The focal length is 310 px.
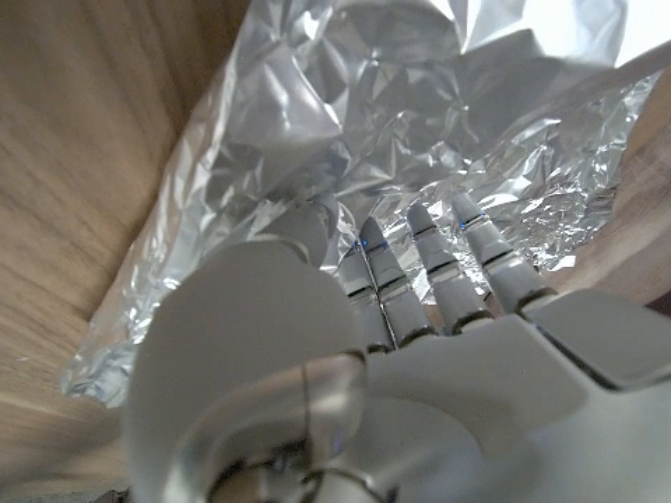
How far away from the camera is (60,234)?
0.124m

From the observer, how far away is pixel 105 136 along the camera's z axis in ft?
0.340

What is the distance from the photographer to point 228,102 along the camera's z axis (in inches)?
3.51

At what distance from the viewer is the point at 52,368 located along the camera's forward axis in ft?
0.611

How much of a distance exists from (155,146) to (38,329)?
111 mm

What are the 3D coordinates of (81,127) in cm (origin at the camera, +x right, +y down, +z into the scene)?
(-7.3, -3.3, 9.9)

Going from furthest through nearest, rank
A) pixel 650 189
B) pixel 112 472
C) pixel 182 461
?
pixel 112 472 > pixel 650 189 > pixel 182 461

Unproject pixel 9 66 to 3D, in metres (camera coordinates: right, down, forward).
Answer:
(-0.076, -0.040, 0.084)

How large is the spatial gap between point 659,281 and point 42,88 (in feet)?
1.921

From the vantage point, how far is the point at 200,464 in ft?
0.147

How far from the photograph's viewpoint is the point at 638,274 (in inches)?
15.40

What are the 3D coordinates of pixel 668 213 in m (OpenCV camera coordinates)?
(0.416, -0.044, 0.347)

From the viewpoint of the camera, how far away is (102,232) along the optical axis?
0.130 meters

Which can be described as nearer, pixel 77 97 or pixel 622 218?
pixel 77 97

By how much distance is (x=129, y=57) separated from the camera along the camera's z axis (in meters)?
0.091

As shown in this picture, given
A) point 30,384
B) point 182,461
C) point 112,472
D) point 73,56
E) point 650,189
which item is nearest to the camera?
point 182,461

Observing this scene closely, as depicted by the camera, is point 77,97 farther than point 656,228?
No

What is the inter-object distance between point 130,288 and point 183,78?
75 millimetres

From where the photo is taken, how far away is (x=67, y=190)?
0.369 ft

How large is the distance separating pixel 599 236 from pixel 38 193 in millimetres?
583

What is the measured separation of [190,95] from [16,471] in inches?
13.59

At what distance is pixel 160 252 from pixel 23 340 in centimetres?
9.9

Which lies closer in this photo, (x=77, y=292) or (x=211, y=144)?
(x=211, y=144)
